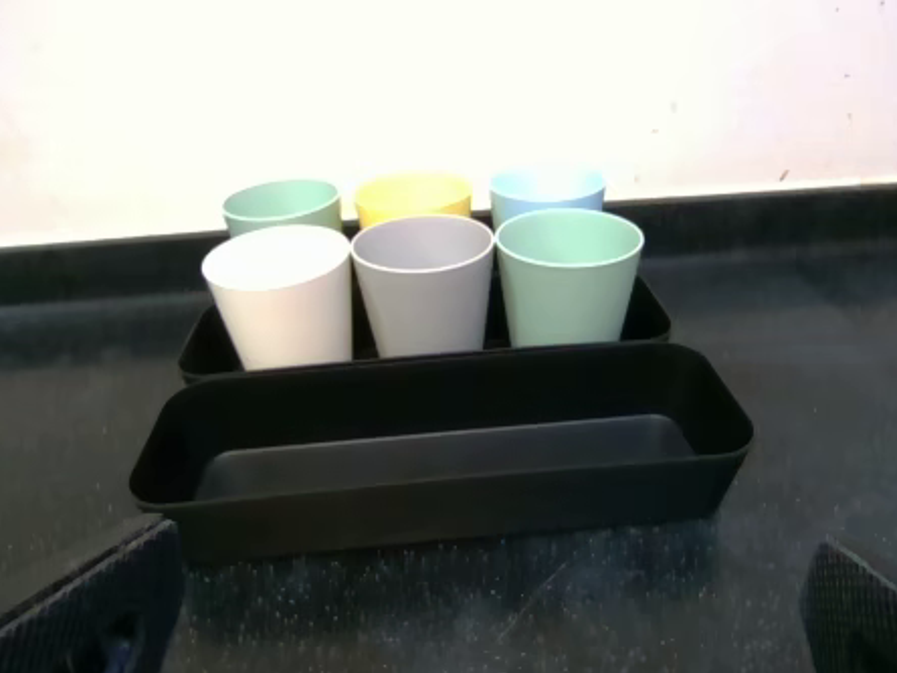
What's the physical length of the black tray at (x=487, y=443) (cm)? Leave out the unit. 27.0
Estimate the white cup at (x=267, y=292)'s real width, not how big it looks in the image. [cm] Leave out the unit. 6.8
Please identify which of the white cup at (x=267, y=292) and the yellow cup at (x=425, y=188) is nearest the camera. white cup
